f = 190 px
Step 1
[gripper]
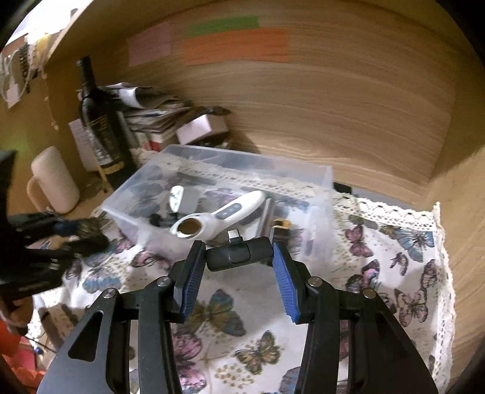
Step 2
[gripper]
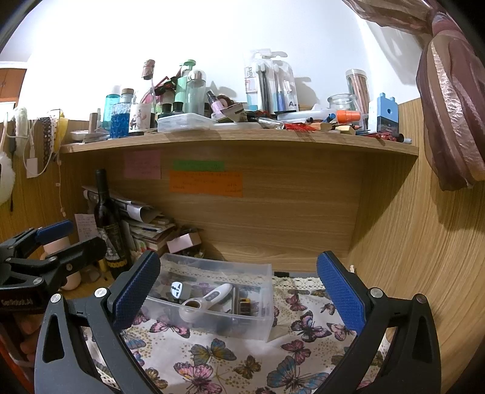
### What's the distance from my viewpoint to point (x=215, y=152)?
~46.3 centimetres.

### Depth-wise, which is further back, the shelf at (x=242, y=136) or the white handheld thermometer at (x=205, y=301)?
The white handheld thermometer.

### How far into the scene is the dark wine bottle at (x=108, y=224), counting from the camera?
~35.9 centimetres.

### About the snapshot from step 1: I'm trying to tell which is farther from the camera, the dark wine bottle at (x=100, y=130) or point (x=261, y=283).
The dark wine bottle at (x=100, y=130).

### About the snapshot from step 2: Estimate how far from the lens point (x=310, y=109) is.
~38.0 centimetres.

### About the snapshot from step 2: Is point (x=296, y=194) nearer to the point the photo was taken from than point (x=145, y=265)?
No.

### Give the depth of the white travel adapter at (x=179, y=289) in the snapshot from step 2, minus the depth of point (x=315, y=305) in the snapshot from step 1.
28.8 centimetres.

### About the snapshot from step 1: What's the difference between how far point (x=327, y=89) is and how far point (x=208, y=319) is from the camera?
~7.2 centimetres.

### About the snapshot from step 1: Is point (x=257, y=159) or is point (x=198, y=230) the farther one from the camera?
Point (x=257, y=159).

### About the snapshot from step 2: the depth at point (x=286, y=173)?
~44.5 centimetres.

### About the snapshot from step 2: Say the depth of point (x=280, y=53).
~34.0 centimetres.

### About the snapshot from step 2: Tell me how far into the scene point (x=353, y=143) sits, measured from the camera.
~20.9 centimetres.

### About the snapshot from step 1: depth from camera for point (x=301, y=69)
~23.2 centimetres.

